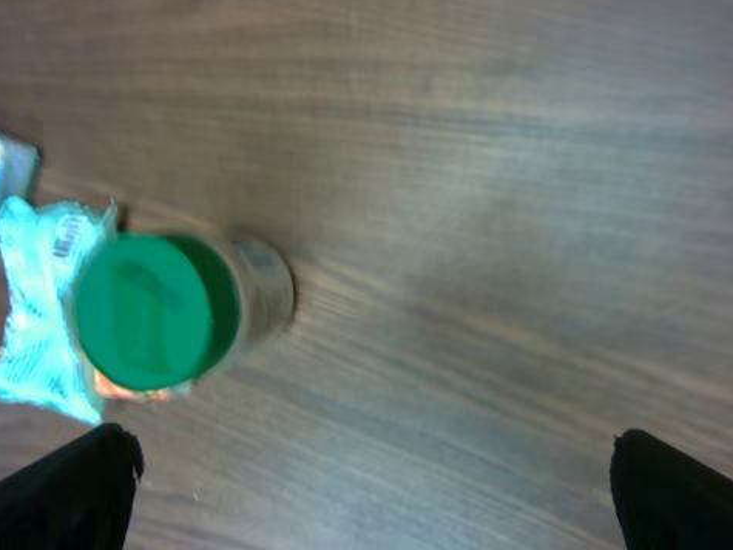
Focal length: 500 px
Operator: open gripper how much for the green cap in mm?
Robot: 69 millimeters
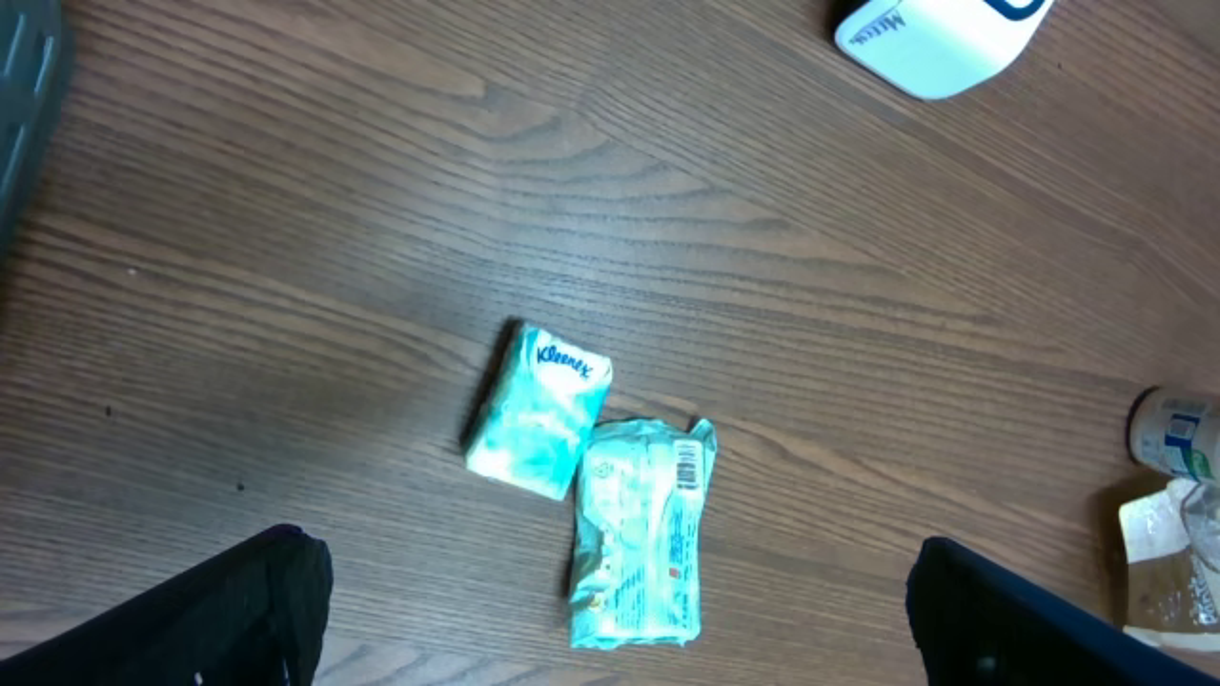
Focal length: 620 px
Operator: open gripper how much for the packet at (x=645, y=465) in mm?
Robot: 63 millimeters
